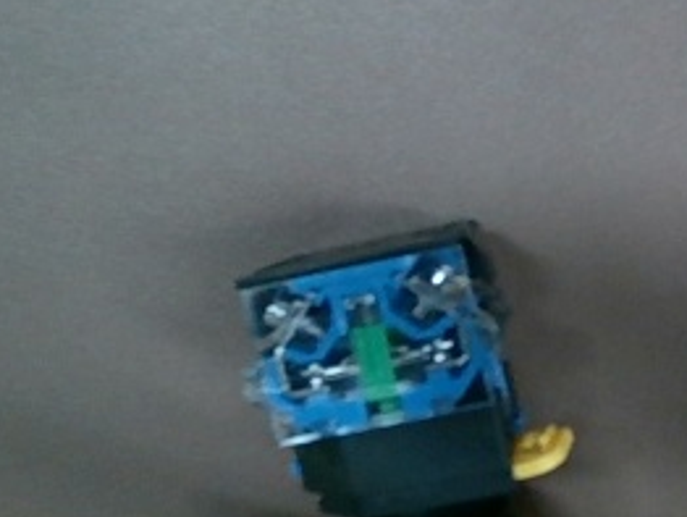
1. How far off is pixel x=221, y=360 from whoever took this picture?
Measured from the camera, pixel x=221, y=360 is 18.3 centimetres away.
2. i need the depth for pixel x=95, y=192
Looking through the camera, pixel x=95, y=192 is about 18.3 centimetres away.
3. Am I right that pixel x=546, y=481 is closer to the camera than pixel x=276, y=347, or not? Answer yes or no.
No.
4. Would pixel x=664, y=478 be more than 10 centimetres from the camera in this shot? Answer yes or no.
Yes.
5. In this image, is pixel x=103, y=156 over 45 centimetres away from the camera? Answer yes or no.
No.
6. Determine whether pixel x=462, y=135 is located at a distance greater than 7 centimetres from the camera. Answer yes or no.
Yes.
